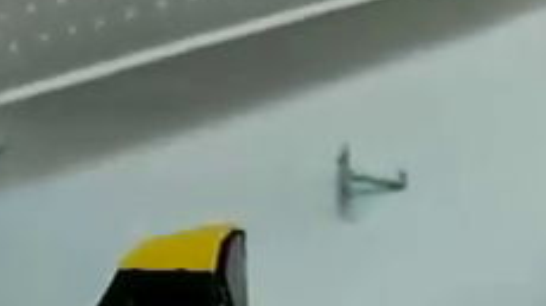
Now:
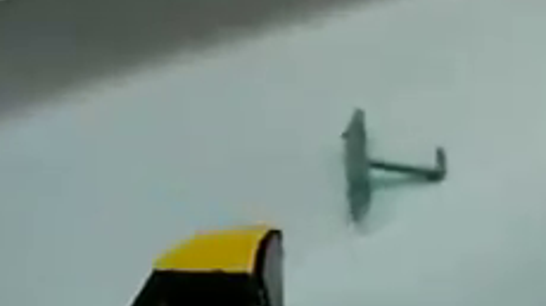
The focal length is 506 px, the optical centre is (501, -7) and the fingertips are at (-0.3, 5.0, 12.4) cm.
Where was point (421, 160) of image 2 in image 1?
[386, 174]
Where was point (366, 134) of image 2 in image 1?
[349, 161]
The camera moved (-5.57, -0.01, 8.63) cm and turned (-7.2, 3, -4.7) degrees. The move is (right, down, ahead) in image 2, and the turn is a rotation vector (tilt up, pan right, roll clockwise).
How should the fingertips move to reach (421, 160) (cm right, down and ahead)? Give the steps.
In image 1: (386, 174)
Lens distortion: too large to triangulate
Estimated depth ≈ 20.1 cm
Right of the camera ≈ -3.3 cm
Down from the camera ≈ 6.9 cm
Offset = (right, down, depth) − fingertips = (-3.3, 6.9, 20.1) − (-0.3, 5.0, 12.4) = (-3.0, 1.9, 7.7) cm
Is that point where the fingertips would close? no
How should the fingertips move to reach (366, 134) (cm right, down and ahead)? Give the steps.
In image 1: (349, 161)
Lens distortion: too large to triangulate
Estimated depth ≈ 19.3 cm
Right of the camera ≈ -5.4 cm
Down from the camera ≈ 5.7 cm
Offset = (right, down, depth) − fingertips = (-5.4, 5.7, 19.3) − (-0.3, 5.0, 12.4) = (-5.1, 0.7, 6.9) cm
Is that point where the fingertips would close? no
